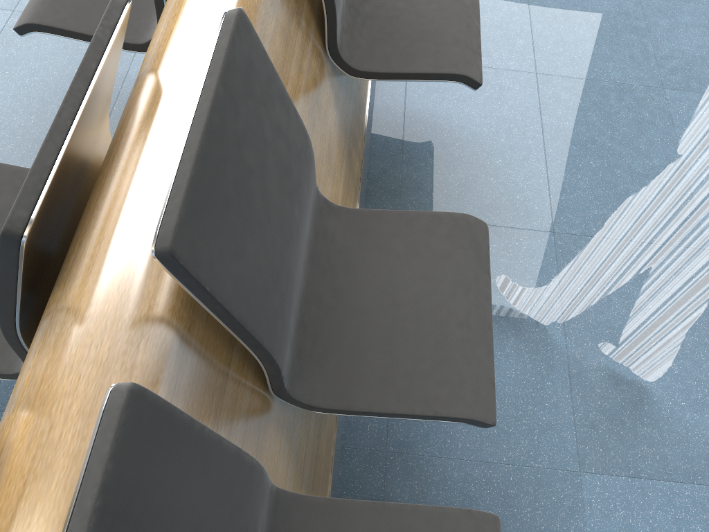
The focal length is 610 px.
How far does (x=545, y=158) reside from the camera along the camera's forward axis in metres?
2.10

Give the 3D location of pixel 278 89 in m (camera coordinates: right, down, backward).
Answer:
(-0.14, -0.32, -1.12)

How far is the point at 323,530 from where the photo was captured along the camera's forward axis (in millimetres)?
1071

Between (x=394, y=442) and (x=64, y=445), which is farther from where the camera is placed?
(x=394, y=442)

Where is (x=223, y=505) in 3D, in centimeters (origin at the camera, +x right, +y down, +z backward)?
(-17, 31, -81)

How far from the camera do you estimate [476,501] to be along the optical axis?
1489 mm

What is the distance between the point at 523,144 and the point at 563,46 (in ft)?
1.93

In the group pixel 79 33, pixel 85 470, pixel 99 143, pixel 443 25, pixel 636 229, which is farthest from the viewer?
pixel 443 25

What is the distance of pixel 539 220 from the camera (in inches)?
77.1

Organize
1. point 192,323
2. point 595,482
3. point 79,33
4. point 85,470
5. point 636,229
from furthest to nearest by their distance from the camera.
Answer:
point 79,33, point 595,482, point 636,229, point 192,323, point 85,470

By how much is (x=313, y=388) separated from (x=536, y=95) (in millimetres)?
1561

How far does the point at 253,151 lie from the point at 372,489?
90cm

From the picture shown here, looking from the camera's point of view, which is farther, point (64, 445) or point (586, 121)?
point (586, 121)

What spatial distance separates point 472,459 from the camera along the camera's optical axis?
1.54 metres

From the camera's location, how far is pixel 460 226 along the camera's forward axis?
4.62 feet

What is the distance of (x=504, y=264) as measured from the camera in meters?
1.86

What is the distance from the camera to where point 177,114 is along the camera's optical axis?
39.8 inches

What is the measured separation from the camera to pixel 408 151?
6.78ft

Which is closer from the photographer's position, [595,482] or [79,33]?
[595,482]

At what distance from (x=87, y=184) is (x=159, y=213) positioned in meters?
0.39

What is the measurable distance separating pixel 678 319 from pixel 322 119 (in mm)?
996

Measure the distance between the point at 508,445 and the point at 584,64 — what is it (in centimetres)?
156

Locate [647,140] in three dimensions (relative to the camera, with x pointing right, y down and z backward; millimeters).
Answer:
(1041, -447, -2185)
